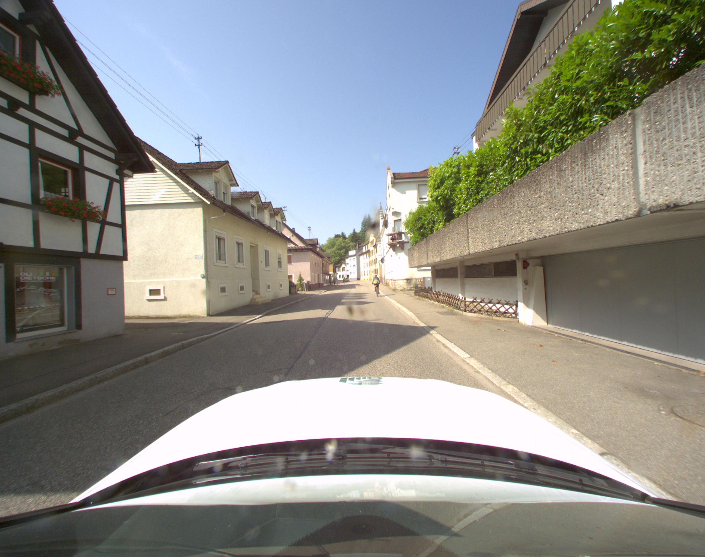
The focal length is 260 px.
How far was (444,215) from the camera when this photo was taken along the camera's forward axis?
35.9ft

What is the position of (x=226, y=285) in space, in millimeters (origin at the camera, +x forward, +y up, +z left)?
(13749, -438, 6841)

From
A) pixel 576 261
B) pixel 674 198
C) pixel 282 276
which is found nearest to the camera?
pixel 674 198

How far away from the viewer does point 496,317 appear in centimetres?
875

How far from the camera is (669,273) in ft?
15.6

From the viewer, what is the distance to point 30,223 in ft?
19.8

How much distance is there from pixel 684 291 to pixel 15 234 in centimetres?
1321

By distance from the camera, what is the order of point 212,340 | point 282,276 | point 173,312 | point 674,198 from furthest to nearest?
point 282,276, point 173,312, point 212,340, point 674,198

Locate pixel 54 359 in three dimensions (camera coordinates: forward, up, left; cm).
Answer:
(566, -176, 650)

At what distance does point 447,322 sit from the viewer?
8.25 metres

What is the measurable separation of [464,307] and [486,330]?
8.59 ft

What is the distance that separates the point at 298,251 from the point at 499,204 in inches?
1253

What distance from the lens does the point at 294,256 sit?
118ft

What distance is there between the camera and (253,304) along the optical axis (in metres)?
16.6

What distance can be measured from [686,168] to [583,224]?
1.32m

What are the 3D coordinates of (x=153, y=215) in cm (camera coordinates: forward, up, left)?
(1224, 281, 946)

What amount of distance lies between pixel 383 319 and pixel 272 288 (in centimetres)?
1361

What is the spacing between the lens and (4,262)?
18.3 feet

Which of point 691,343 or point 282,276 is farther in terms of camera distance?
point 282,276

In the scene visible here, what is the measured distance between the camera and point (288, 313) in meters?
13.2

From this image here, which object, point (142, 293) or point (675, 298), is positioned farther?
point (142, 293)

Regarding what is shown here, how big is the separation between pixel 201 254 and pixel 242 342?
23.3 feet

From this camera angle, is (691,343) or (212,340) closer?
(691,343)
